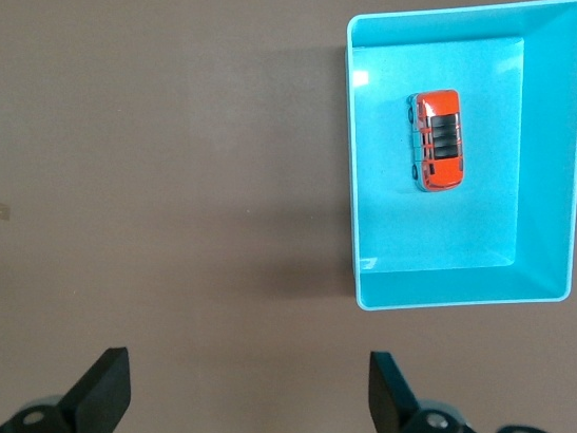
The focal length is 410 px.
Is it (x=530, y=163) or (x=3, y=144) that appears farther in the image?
(x=3, y=144)

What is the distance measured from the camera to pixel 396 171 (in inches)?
21.14

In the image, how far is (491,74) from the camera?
51.2 centimetres

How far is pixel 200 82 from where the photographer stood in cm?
52.1

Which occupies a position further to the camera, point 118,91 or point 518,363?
point 518,363

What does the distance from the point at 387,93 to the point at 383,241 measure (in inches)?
7.60

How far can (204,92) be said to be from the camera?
1.718ft

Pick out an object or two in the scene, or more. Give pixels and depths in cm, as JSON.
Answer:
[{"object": "bus", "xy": [438, 140], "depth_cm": 47.8}, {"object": "box", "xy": [541, 148], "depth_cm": 47.9}]

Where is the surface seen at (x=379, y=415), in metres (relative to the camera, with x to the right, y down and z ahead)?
(0.030, 0.065, 0.133)

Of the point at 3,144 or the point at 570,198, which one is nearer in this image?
the point at 570,198

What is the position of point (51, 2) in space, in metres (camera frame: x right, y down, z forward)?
(-0.302, -0.272, 0.506)

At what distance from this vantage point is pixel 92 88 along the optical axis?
525mm

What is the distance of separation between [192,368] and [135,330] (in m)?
0.100

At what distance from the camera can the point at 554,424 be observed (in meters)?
0.598

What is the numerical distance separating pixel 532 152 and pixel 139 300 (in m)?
0.551

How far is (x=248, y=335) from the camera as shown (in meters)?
0.583

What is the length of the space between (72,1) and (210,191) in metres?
0.297

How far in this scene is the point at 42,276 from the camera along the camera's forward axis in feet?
1.881
